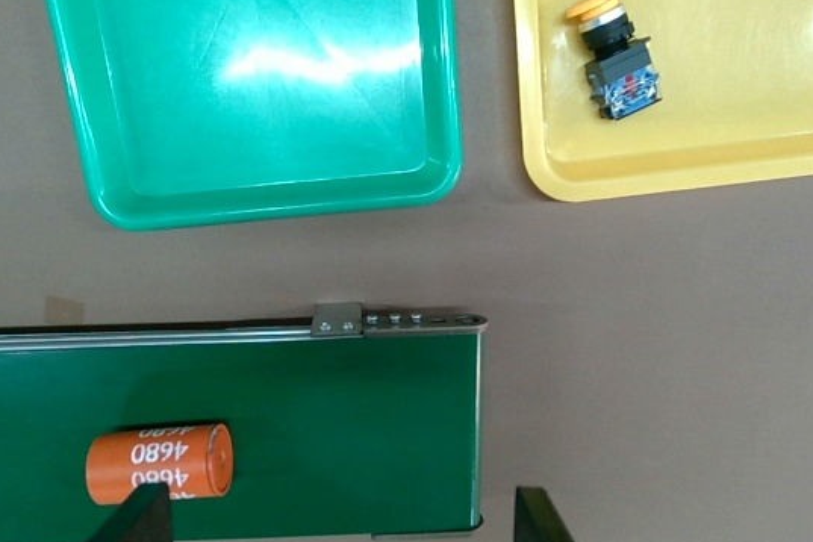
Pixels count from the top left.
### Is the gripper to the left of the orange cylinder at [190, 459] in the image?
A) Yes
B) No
B) No

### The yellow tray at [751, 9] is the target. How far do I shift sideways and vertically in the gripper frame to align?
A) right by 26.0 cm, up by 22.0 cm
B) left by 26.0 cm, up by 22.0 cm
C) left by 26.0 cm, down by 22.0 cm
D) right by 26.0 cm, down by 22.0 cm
A) right by 26.0 cm, up by 22.0 cm

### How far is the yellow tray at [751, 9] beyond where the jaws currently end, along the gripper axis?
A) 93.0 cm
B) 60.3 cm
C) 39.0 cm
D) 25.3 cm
D) 25.3 cm

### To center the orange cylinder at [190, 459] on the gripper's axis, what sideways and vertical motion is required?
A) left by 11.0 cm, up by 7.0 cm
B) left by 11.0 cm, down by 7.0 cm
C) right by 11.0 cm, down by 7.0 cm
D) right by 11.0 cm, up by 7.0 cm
B) left by 11.0 cm, down by 7.0 cm

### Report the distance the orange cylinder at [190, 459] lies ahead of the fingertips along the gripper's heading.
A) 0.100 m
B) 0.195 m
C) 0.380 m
B) 0.195 m

